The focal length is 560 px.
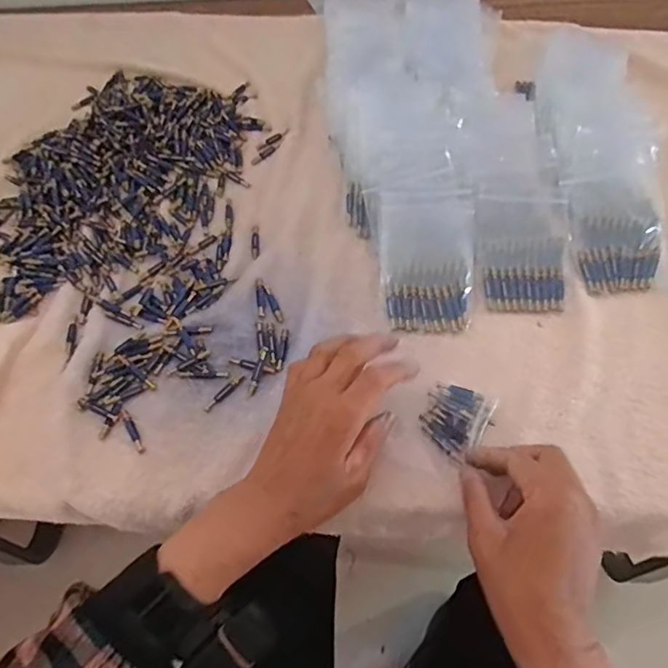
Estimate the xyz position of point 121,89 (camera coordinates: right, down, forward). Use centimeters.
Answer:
(-25.5, -29.3, 66.8)

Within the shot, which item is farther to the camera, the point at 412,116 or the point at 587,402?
the point at 412,116

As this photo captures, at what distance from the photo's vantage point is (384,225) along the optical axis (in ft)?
1.578

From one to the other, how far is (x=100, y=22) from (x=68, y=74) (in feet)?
0.351

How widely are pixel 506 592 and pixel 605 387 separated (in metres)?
0.186

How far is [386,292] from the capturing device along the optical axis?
18.59 inches

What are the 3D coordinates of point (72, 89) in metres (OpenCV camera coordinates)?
(-0.314, -0.294, 0.670)

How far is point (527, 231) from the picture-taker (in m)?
0.487

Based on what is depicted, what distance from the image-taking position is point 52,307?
0.490m

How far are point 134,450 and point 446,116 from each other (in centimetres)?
39.2

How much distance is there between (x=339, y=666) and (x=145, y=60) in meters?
1.032

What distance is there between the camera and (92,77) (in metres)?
0.681

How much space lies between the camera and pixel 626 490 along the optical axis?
38.3cm

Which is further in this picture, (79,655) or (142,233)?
(142,233)

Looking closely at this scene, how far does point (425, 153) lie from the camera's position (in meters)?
0.488

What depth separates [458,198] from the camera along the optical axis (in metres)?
0.484

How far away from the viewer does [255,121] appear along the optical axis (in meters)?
0.615

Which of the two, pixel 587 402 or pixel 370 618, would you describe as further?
pixel 370 618

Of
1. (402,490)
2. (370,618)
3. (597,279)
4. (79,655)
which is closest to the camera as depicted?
(79,655)

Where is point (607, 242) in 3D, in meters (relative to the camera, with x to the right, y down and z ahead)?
(0.237, -0.079, 0.484)

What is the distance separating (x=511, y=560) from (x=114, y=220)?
459 millimetres

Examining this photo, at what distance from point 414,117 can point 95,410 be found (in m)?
0.370

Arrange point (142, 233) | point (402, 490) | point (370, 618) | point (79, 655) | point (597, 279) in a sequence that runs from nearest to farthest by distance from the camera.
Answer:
1. point (79, 655)
2. point (402, 490)
3. point (597, 279)
4. point (142, 233)
5. point (370, 618)
